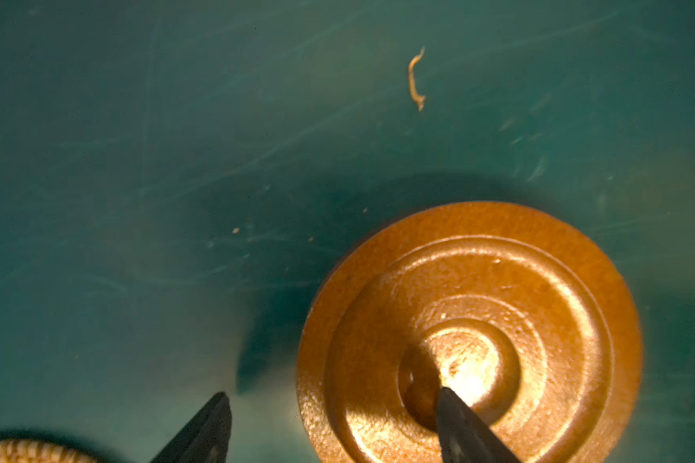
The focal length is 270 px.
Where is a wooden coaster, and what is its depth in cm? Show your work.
Location: (480, 301)
Endpoints: (303, 332), (640, 332)
Span in pixels = 640 - 303 = 337 px
Physical span ≈ 11.0 cm
Depth = focal length * physical span / span in pixels = 270 * 11.0 / 337 = 8.8 cm
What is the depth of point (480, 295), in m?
0.086
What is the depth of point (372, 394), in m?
0.093
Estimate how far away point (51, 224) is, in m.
0.093
